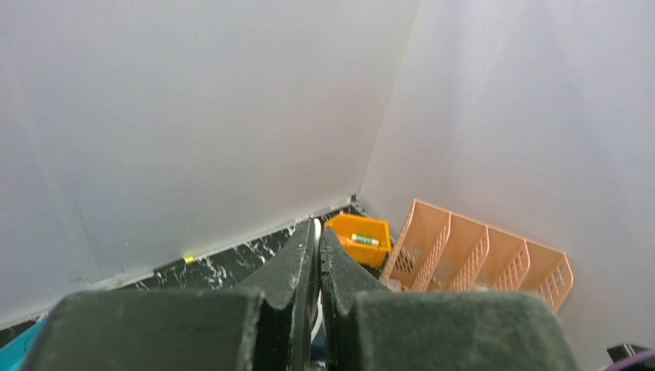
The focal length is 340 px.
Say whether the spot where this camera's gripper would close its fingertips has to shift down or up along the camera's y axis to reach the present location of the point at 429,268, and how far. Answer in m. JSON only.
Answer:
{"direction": "down", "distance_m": 0.158}

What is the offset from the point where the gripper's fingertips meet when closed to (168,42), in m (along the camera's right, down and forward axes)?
(-0.257, -0.267, 0.413)

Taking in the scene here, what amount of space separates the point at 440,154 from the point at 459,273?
30.5 centimetres

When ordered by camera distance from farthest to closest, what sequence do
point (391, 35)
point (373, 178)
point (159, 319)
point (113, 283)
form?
point (373, 178), point (391, 35), point (113, 283), point (159, 319)

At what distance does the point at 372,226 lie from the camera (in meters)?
0.981

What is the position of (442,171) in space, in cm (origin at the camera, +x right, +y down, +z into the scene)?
(32.2, -4.5, 88.9)

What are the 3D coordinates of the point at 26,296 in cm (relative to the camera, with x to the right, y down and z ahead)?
(-59.5, 21.7, 66.5)

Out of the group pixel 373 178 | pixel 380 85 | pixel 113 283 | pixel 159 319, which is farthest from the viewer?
pixel 373 178

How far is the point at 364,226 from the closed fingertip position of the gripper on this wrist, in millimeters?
848

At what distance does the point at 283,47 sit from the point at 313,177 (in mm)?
400

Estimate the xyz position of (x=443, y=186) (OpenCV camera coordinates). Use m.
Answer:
(0.329, -0.006, 0.897)

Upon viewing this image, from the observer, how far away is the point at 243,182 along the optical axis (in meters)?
0.840

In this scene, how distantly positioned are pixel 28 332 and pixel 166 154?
0.399 meters

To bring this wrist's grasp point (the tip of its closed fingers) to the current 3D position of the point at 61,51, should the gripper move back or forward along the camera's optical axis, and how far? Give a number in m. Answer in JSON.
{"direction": "forward", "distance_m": 0.337}

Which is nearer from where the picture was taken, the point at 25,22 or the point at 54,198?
the point at 25,22

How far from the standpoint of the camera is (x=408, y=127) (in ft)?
3.099

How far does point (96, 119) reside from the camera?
0.565 m

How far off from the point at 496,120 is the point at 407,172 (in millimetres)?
300

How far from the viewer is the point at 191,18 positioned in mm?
562

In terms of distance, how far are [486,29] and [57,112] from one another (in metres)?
0.828

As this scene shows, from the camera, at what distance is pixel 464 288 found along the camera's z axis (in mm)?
715

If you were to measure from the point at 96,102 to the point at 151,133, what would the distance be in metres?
0.106

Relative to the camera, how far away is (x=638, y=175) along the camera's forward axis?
56.9 cm

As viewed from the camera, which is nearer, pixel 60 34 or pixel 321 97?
pixel 60 34

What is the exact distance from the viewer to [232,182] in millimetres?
822

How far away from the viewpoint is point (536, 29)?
0.638m

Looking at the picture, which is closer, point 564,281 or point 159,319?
point 159,319
